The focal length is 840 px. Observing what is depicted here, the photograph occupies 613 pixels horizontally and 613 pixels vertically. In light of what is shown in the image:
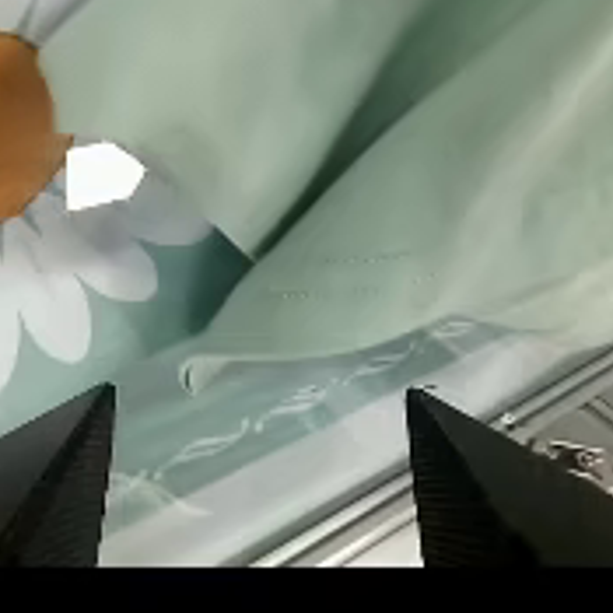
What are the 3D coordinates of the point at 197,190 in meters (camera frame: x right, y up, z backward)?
(-0.024, 0.026, -0.185)

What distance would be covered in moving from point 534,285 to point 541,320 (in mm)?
35

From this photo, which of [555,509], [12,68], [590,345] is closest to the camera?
[555,509]

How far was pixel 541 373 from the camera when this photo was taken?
1.247 ft

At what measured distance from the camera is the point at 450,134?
0.760ft

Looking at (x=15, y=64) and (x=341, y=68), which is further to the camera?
(x=341, y=68)

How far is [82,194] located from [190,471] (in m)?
0.110

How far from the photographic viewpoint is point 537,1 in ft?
0.732

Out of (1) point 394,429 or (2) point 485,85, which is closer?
(2) point 485,85

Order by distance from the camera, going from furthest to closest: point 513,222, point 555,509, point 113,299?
1. point 513,222
2. point 113,299
3. point 555,509

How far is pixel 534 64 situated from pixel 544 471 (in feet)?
0.559

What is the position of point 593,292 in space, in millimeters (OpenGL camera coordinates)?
(114, 6, -339)

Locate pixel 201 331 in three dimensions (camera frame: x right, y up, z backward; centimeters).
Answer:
(-2.7, -0.6, -21.4)

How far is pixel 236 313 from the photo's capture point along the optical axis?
8.55 inches

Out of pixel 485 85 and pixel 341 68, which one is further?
pixel 485 85

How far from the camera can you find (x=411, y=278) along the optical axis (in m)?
0.250

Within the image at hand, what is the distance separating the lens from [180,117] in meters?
0.171

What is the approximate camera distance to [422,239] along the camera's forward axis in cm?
24.5

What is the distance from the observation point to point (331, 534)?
337 mm

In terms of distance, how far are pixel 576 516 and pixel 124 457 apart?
162 mm

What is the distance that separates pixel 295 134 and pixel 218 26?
0.036 m

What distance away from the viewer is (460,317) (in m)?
0.296

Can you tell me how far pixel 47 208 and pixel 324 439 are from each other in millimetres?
154
